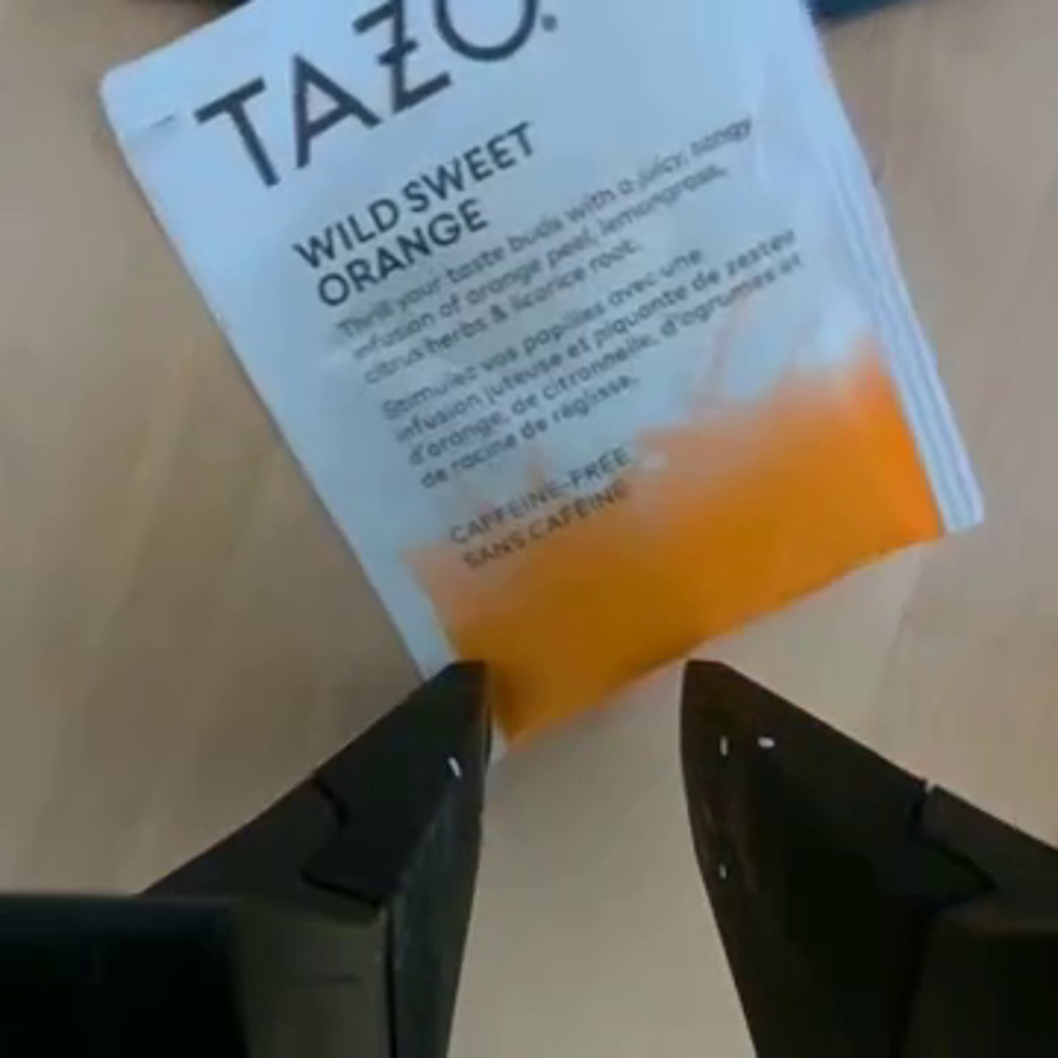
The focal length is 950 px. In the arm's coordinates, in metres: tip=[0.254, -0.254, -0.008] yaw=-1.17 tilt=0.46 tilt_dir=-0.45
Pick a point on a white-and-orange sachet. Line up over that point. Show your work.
White-and-orange sachet: at (551, 348)
Where the gripper would land: (552, 706)
Gap right in the image ≈ -0.003 m
Gap up in the image ≈ 0.039 m
Image right, in the arm's axes = (cos(yaw), sin(yaw)) = (cos(-1.17), sin(-1.17)) = (0.390, -0.921)
Image up, in the arm's axes = (-sin(yaw), cos(yaw)) = (0.921, 0.390)
Move = gap right × image right + gap up × image up = -0.003 × (0.390, -0.921) + 0.039 × (0.921, 0.390) = (0.035, 0.018) m
Goal = tip + move = (0.254, -0.254) + (0.035, 0.018) = (0.289, -0.236) m
Distance to move = √(0.035² + 0.018²) = 0.039 m
Lined up before moving (within 0.02 m)? 0.039 ≥ 0.02, so no
